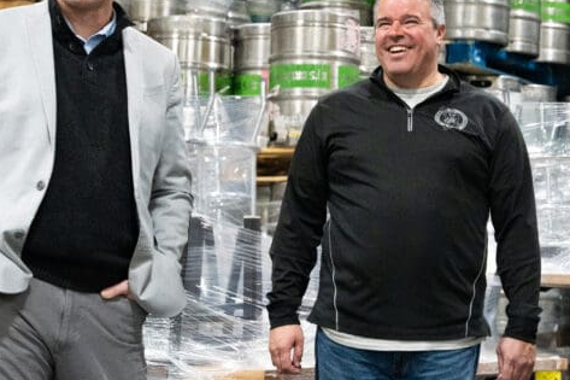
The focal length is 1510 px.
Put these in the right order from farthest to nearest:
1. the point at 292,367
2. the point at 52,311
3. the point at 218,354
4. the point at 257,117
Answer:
the point at 257,117 > the point at 218,354 > the point at 292,367 > the point at 52,311

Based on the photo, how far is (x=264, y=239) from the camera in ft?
16.1

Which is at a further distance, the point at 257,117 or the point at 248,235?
the point at 257,117

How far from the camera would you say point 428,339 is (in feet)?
10.8

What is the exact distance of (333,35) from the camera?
6.92 meters

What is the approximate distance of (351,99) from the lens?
11.4 ft

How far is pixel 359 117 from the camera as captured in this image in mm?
3421

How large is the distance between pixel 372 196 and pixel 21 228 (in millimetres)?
833

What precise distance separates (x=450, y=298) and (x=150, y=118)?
0.77 meters

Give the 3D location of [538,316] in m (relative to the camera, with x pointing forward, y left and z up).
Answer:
(3.46, -0.59, -0.29)

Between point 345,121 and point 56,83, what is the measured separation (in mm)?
725

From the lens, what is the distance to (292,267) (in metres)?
3.53

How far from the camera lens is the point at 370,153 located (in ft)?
11.1

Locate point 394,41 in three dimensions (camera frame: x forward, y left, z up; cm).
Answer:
(337, -25, 33)

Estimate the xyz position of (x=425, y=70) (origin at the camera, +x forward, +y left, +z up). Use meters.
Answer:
(3.43, -0.32, 0.27)

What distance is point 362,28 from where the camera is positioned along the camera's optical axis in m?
7.14

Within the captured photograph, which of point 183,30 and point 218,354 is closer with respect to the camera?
point 218,354

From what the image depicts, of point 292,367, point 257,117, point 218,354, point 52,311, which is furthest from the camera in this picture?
point 257,117

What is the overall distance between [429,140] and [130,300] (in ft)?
2.59

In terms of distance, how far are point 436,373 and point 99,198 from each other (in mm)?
849

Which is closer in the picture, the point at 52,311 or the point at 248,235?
the point at 52,311

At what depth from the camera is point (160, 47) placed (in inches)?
130

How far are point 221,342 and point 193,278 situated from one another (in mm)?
210
